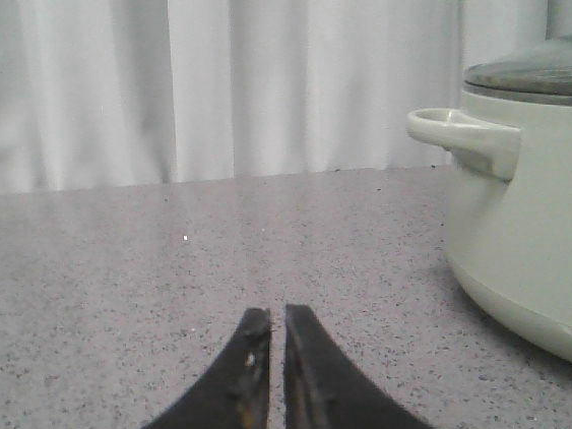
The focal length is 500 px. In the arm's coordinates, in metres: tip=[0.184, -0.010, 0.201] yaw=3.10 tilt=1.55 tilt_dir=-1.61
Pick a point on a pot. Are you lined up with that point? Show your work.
Pot: at (534, 213)
Spot straight below the gripper: below the image
Error right in the image ≈ 0.122 m
Error up in the image ≈ 0.123 m
Image right, in the arm's axes = (cos(yaw), sin(yaw)) = (cos(3.10), sin(3.10)) = (-0.999, 0.042)
Image up, in the arm's axes = (-sin(yaw), cos(yaw)) = (-0.042, -0.999)
Move = error right * image right + error up * image up = 0.122 * (-0.999, 0.042) + 0.123 * (-0.042, -0.999) = (-0.127, -0.118) m
Target = tip + move = (0.184, -0.010) + (-0.127, -0.118) = (0.057, -0.128) m
Length of the move = sqrt((-0.127)^2 + (-0.118)^2) = 0.173 m
Lined up (within 0.02 m)? 0.173 >= 0.02, so no
